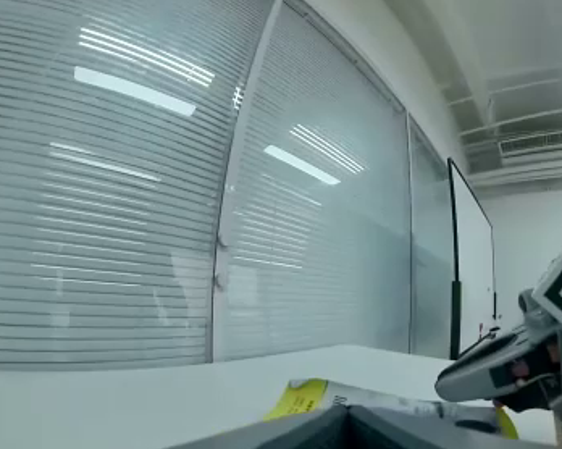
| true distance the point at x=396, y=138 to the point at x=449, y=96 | 1.90 m |
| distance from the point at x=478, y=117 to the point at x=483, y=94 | 0.42 m |
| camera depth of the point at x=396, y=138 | 1.37 m |
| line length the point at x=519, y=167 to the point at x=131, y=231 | 3.68 m |
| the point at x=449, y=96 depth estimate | 2.39 m |
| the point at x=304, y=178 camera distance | 0.84 m |
